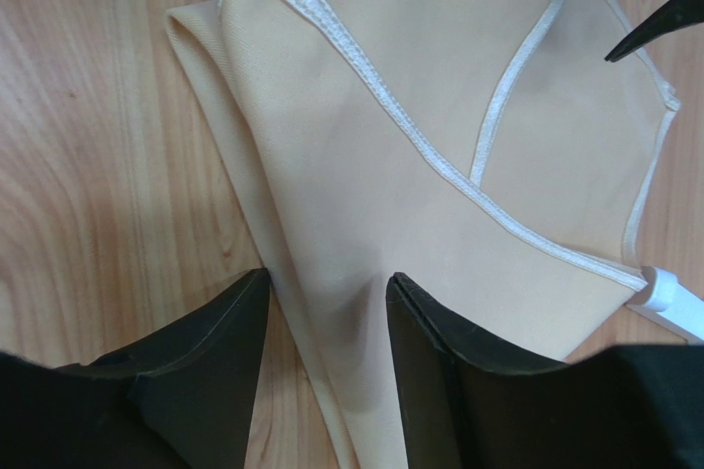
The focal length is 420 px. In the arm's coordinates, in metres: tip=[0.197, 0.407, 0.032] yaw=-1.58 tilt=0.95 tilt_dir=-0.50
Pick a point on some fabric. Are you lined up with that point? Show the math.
Fabric: at (440, 141)
Going straight down, the gripper lands at: (314, 278)
Error right in the image ≈ 0.070 m
Error up in the image ≈ 0.055 m
Image right, in the arm's axes = (cos(yaw), sin(yaw)) = (cos(-1.58), sin(-1.58)) = (-0.009, -1.000)
Image up, in the arm's axes = (-sin(yaw), cos(yaw)) = (1.000, -0.009)
Move = error right · image right + error up · image up = 0.070 · (-0.009, -1.000) + 0.055 · (1.000, -0.009) = (0.054, -0.070) m
Target = tip + move = (0.197, 0.407) + (0.054, -0.070) = (0.251, 0.337) m
Length of the move = √(0.054² + (-0.070)²) = 0.088 m
Lined up (within 0.02 m)? 0.088 ≥ 0.02, so no
